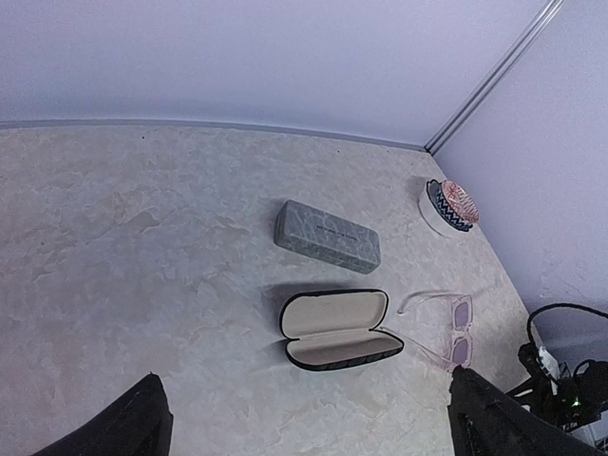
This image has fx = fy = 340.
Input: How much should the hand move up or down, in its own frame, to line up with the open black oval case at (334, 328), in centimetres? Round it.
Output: 21 cm down
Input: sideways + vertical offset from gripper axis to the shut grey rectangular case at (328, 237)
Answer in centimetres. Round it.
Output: 3 cm to the right, 13 cm down
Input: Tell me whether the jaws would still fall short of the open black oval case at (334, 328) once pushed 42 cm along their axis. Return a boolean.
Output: false
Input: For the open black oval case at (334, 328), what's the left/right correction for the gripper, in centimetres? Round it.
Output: 4 cm to the right
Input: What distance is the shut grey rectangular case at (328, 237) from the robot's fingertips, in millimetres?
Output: 385 mm
